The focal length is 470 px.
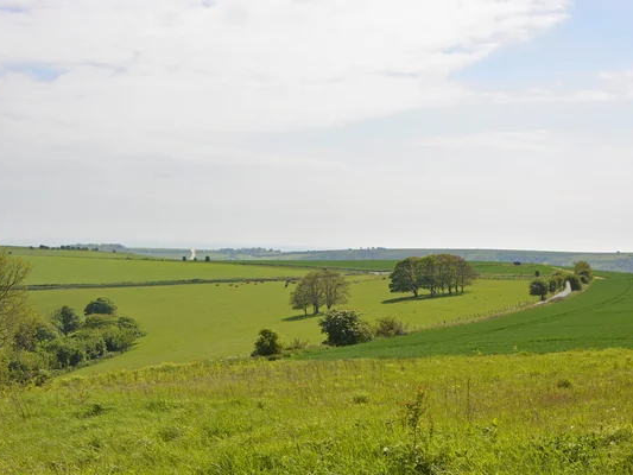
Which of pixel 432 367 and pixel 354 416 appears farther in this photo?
pixel 432 367

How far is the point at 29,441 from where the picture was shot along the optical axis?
11171mm

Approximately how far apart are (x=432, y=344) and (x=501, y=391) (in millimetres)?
28492

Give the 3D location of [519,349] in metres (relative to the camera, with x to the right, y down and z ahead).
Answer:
(14.08, 7.81, 32.86)

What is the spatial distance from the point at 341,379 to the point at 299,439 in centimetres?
1136

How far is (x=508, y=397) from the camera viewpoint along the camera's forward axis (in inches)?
498

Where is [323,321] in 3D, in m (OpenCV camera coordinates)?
(0.85, 10.24, 57.04)

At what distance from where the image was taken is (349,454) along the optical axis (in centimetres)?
718

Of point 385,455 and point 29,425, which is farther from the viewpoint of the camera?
point 29,425

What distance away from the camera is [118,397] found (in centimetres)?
1542

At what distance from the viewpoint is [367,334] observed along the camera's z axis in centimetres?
5642

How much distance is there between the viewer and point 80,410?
13.9m

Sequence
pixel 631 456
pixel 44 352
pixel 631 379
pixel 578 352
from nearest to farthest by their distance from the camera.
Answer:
pixel 631 456 → pixel 631 379 → pixel 578 352 → pixel 44 352

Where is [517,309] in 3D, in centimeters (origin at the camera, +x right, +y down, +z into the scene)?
(3410, 1226, 8054)

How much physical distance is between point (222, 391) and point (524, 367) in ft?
43.4

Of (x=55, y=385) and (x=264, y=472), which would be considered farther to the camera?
(x=55, y=385)

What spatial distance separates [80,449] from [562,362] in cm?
2099

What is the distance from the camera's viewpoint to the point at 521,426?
332 inches

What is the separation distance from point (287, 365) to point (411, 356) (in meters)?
8.53

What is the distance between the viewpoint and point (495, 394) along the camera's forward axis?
13309 millimetres

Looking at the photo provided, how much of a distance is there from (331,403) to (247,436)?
167 inches

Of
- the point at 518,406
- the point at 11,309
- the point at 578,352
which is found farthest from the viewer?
the point at 11,309

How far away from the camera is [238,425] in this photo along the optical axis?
10.2 metres
